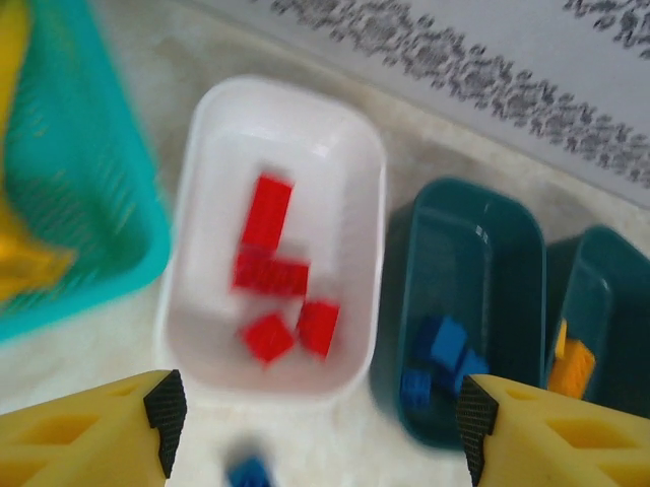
Q1. Edge to edge, how wide is the red lego at (267, 213) in cm? A rough figure will do. Format: JSON
A1. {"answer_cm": 3}

Q2. What's the overall length of the red lego at (267, 213) in cm? A rough figure will do. Format: JSON
A2. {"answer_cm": 7}

Q3. Not the pixel distance, the real one: how far is the red lego at (267, 213) from the small blue brick at (416, 380) in cm? A rough figure will do. Format: JSON
A3. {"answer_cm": 21}

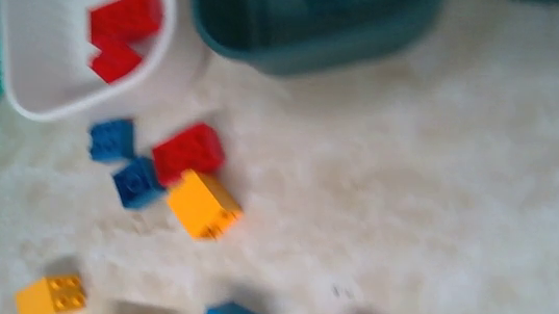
Q4. Edge to edge, how wide is the orange lego at (206, 209) in cm? A rough figure will do. Format: JSON
A4. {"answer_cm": 5}

